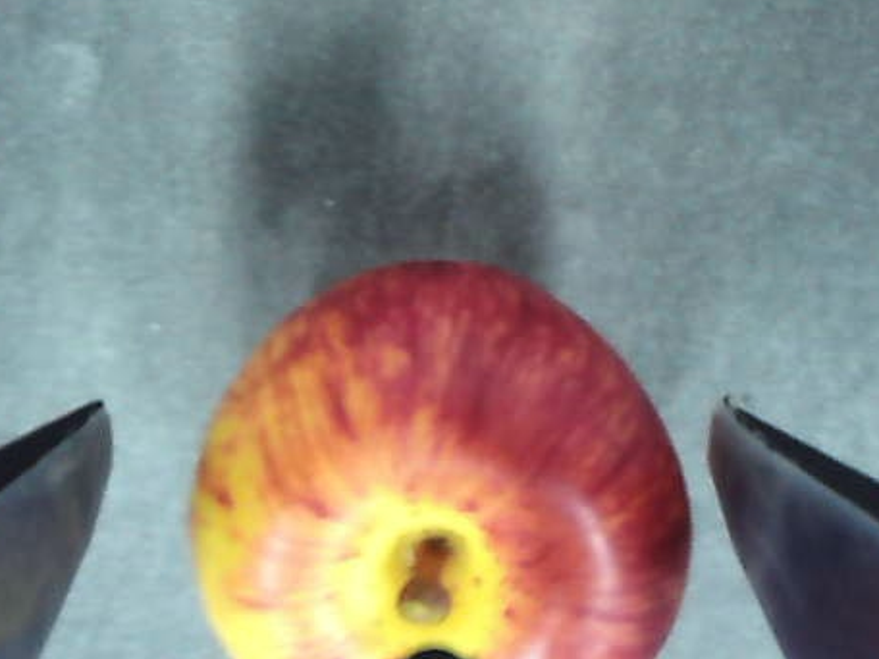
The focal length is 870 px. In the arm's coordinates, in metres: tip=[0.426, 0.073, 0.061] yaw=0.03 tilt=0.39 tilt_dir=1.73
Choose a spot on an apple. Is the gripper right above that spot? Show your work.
Apple: pixel (444, 492)
Where the gripper would land: (421, 424)
Error right in the image ~ 0.004 m
Error up in the image ~ -0.005 m
Image right, in the arm's axes = (cos(yaw), sin(yaw)) = (cos(0.03), sin(0.03)) = (1.000, 0.030)
Image up, in the arm's axes = (-sin(yaw), cos(yaw)) = (-0.030, 1.000)
Move = error right * image right + error up * image up = 0.004 * (1.000, 0.030) + (-0.005) * (-0.030, 1.000) = (0.004, -0.005) m
Target = tip + move = (0.426, 0.073) + (0.004, -0.005) = (0.430, 0.068) m
Length of the move = sqrt(0.004**2 + (-0.005)**2) = 0.006 m
Lined up (within 0.02 m)? 0.006 < 0.02, so yes
